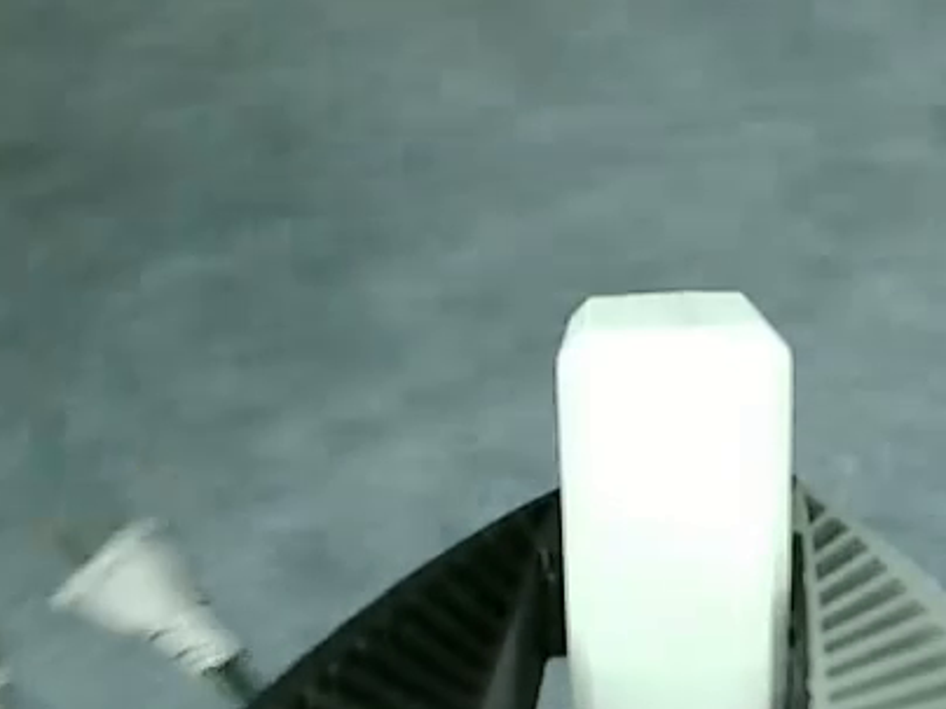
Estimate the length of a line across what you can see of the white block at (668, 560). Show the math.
Actual size ~ 2.3 cm
Edge pixels: (565, 560), (787, 560)
Size in pixels = 787 - 565 = 222 px
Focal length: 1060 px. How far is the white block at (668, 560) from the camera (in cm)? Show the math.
Distance from the camera = focal length * actual size / size in pixels = 1060 * 2.3 / 222 = 11.0 cm
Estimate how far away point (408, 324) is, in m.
0.219
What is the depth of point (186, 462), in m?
0.238
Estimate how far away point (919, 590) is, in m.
0.107
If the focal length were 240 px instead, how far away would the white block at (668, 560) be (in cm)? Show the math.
Distance from the camera = focal length * actual size / size in pixels = 240 * 2.3 / 222 = 2.5 cm
